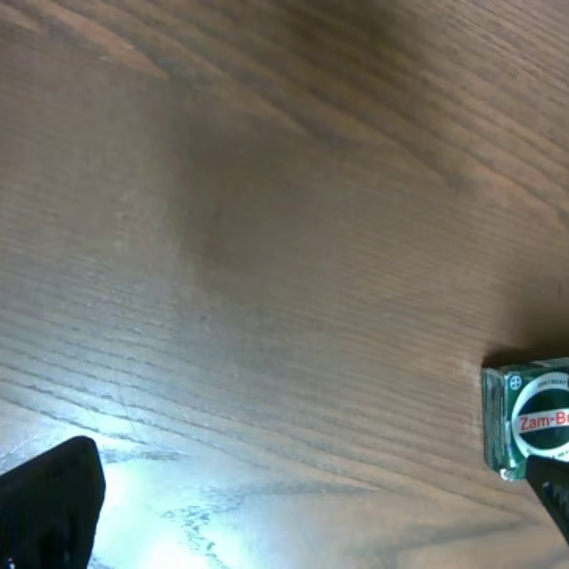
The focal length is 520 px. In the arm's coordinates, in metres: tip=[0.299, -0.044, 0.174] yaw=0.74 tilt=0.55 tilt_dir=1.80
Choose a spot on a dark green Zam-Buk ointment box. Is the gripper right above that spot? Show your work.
Dark green Zam-Buk ointment box: pixel (541, 392)
Spot straight below the gripper: (240, 355)
Offset right in the image ≈ 0.165 m
Offset up in the image ≈ -0.021 m
Image right, in the arm's axes = (cos(yaw), sin(yaw)) = (cos(0.74), sin(0.74)) = (0.738, 0.674)
Image up, in the arm's axes = (-sin(yaw), cos(yaw)) = (-0.674, 0.738)
Move = offset right × image right + offset up × image up = 0.165 × (0.738, 0.674) + (-0.021) × (-0.674, 0.738) = (0.136, 0.096) m
Goal = tip + move = (0.299, -0.044) + (0.136, 0.096) = (0.435, 0.052) m
Length of the move = √(0.136² + 0.096²) = 0.166 m
Lined up (within 0.02 m)? 0.166 ≥ 0.02, so no
